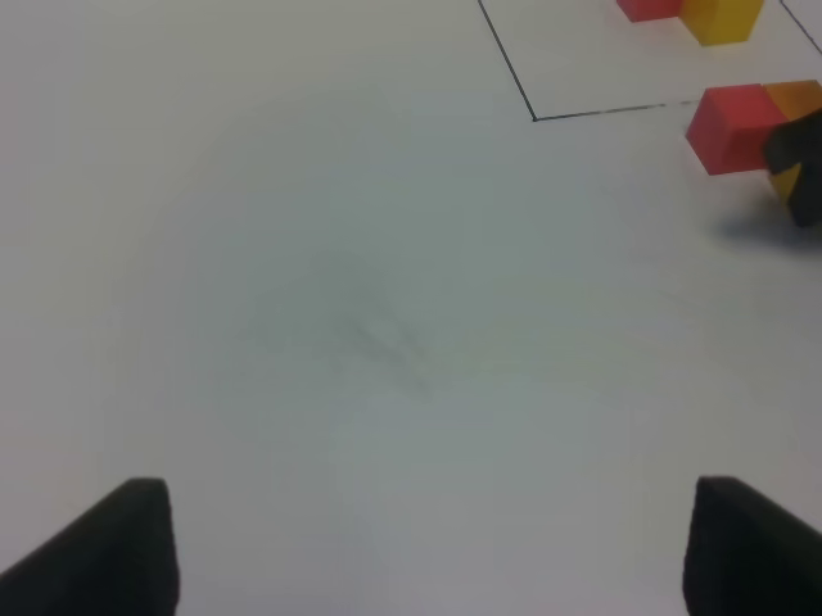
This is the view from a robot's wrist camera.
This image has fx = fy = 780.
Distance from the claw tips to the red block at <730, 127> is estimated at 330 millimeters.
